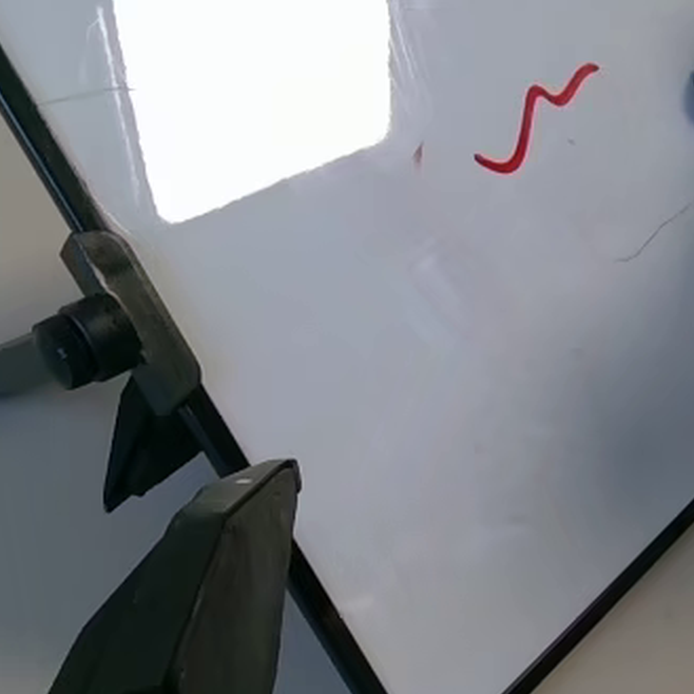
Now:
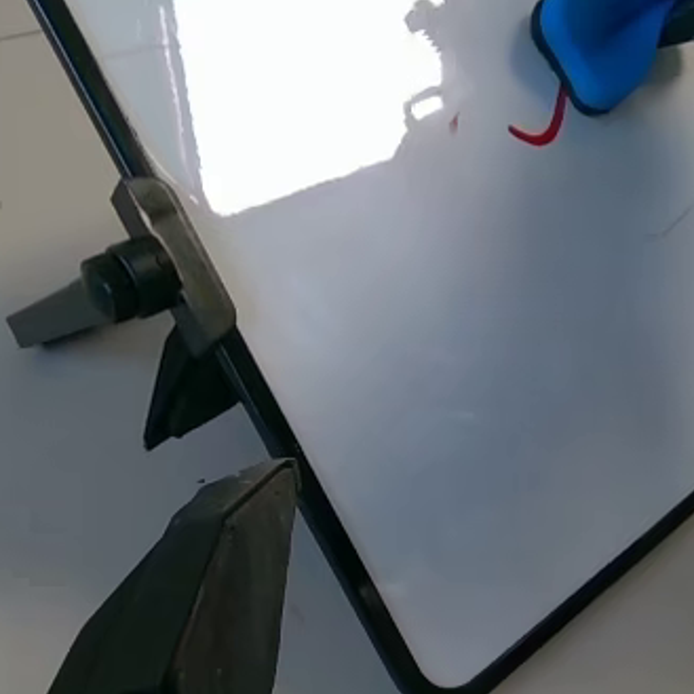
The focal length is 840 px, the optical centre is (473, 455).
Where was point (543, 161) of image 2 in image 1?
[509, 187]
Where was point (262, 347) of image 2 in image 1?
[229, 402]
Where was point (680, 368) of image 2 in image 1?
[656, 392]
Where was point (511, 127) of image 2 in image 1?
[477, 155]
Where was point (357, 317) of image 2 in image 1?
[327, 363]
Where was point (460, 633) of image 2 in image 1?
[449, 686]
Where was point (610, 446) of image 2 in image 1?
[591, 478]
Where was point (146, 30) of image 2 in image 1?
[90, 72]
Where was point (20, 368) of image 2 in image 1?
out of view
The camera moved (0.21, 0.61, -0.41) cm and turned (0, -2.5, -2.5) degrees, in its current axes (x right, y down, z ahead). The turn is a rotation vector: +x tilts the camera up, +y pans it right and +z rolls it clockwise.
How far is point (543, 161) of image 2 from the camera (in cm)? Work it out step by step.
Same point in image 1: (509, 187)
Lens distortion: small
With the camera's turn undone = (509, 187) rotated by (0, 2.5, 2.5) degrees = (558, 189)
Parallax in y = 189 - 161 = 28 px
Pixels from centre = 189 - 455 = -266 px
Depth = (focal length * move down - pixels from centre * move ahead) / parallax = (840 * 0.61 - (-266) * (-0.41)) / 28 = (512.4 - 109.06) / 28 = 403.34 / 28 = 14.4 cm
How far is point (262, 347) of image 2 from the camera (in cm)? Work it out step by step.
Same point in image 1: (229, 402)
Lens distortion: small
With the camera's turn undone = (229, 402) rotated by (0, 2.5, 2.5) degrees = (271, 393)
Parallax in y = 393 - 347 = 46 px
Pixels from centre = 393 - 455 = -62 px
Depth = (focal length * move down - pixels from centre * move ahead) / parallax = (840 * 0.61 - (-62) * (-0.41)) / 46 = (512.4 - 25.42) / 46 = 486.98 / 46 = 10.6 cm
